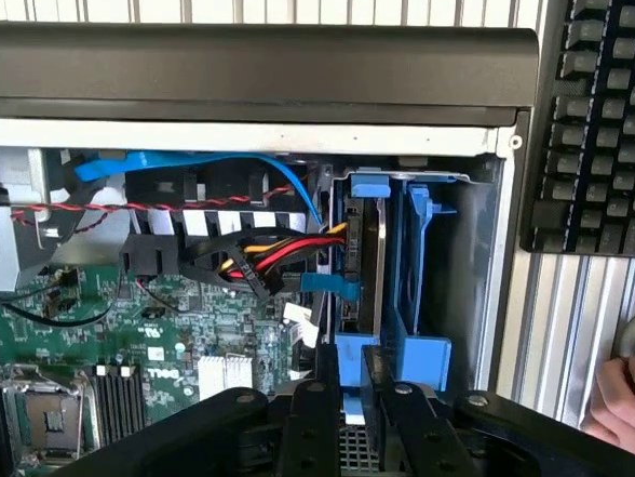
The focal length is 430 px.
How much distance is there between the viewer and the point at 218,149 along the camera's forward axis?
0.552 ft

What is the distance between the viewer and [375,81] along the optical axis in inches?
6.27

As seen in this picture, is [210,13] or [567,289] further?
[567,289]

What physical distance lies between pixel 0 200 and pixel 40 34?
0.429 feet

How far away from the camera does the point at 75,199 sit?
0.687 feet

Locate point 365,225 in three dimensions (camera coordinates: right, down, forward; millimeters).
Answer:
(22, -6, 193)

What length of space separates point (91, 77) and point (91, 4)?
0.21m

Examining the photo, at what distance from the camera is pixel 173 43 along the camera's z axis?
0.16 m

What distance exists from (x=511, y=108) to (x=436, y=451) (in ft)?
0.43

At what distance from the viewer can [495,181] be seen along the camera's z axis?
0.591 feet

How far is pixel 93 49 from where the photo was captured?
0.529 ft

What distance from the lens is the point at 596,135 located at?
29.1 centimetres

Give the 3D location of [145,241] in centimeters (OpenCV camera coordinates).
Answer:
(-10.5, 0.2, 25.7)

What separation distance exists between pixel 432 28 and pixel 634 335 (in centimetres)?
33.7

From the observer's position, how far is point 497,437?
94mm

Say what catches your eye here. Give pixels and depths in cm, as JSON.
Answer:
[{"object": "disk", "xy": [379, 269], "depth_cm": 19.8}]

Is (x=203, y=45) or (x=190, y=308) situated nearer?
(x=203, y=45)

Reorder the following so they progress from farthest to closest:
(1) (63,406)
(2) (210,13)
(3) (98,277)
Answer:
(1) (63,406) → (3) (98,277) → (2) (210,13)
